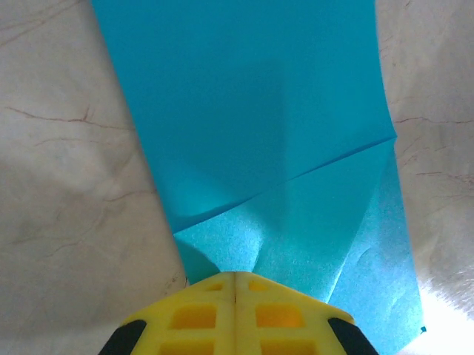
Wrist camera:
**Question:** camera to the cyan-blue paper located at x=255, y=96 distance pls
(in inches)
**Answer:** 3.6 inches

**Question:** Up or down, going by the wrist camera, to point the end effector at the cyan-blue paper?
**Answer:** up

